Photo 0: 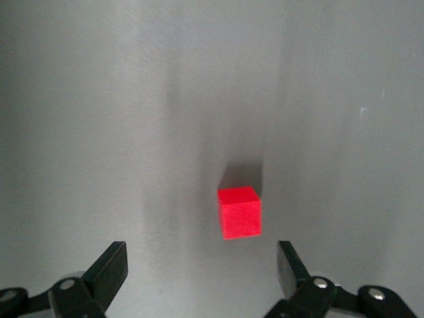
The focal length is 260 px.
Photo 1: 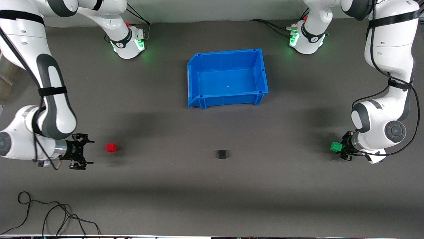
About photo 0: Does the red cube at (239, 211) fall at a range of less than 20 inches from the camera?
yes
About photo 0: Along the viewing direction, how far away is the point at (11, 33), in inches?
7.8
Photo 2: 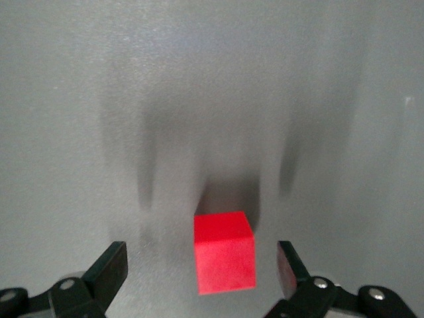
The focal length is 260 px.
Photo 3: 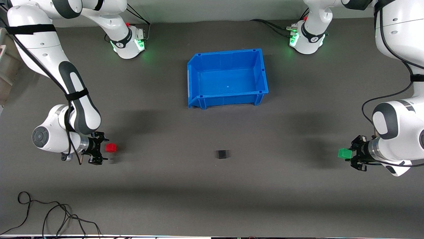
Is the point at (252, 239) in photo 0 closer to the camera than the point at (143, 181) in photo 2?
no
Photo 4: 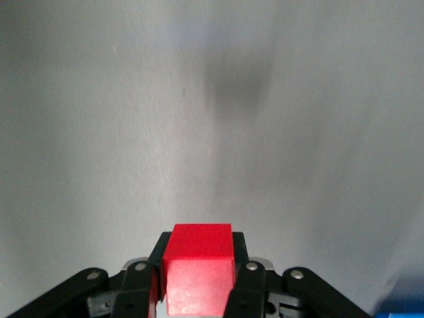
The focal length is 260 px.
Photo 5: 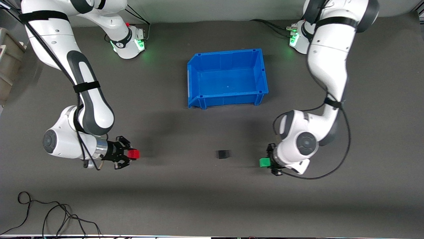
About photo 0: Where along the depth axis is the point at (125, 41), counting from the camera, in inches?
8.3
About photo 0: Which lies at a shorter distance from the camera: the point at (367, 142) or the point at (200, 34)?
point at (200, 34)
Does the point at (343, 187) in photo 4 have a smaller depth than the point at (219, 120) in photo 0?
no
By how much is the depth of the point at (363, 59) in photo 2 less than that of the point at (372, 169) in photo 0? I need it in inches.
4.5
